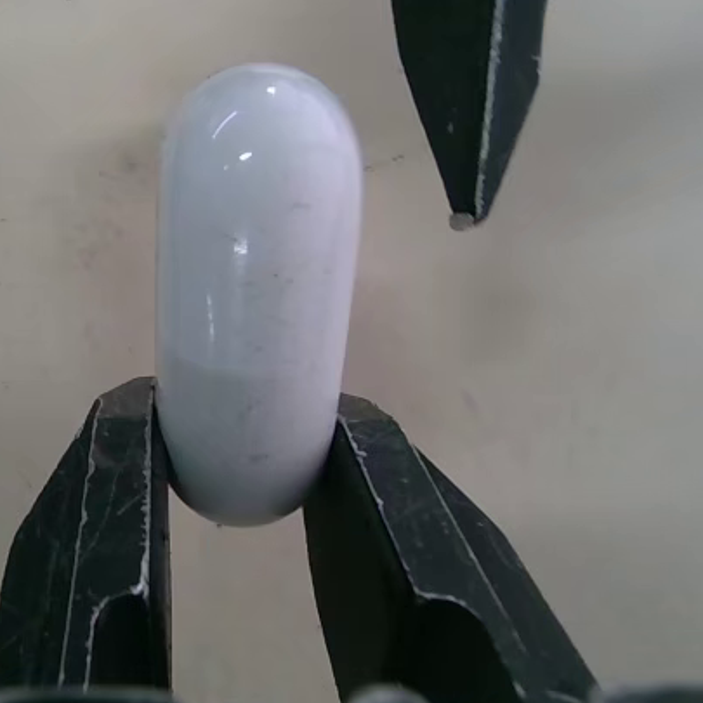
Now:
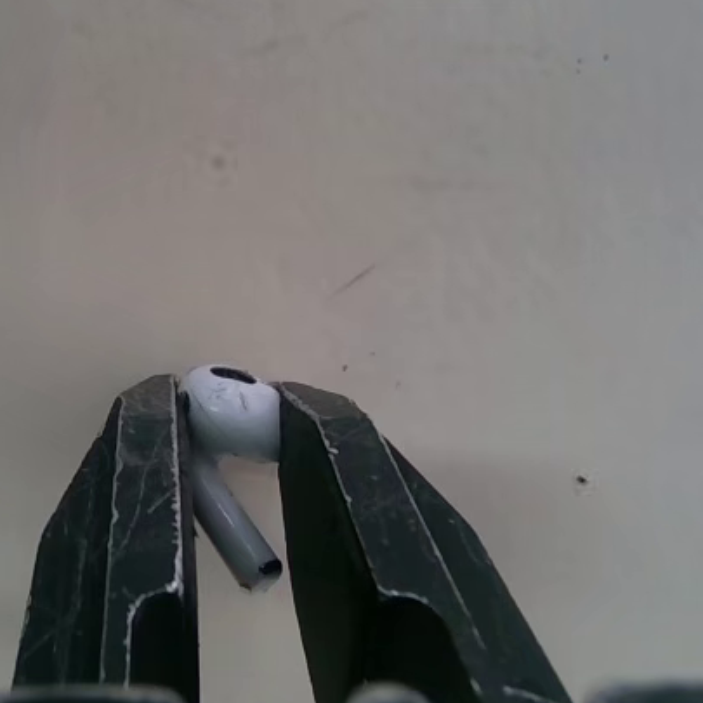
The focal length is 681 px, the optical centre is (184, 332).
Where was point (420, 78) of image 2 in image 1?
out of view
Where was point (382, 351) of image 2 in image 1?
out of view
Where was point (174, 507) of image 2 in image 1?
on the gripper
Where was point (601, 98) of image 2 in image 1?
out of view
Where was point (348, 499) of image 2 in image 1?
on the gripper
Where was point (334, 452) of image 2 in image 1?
on the gripper
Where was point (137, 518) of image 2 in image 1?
on the gripper
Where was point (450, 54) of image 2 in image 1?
out of view
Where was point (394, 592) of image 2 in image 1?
on the gripper
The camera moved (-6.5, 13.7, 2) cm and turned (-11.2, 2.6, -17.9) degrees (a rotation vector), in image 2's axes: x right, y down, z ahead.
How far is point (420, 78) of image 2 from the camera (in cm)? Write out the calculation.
Same point in image 1: out of view, so can't triangulate
Depth by eye ≈ 10.6 cm
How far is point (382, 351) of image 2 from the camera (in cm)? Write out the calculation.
Same point in image 1: out of view, so can't triangulate
Depth by eye ≈ 10.2 cm
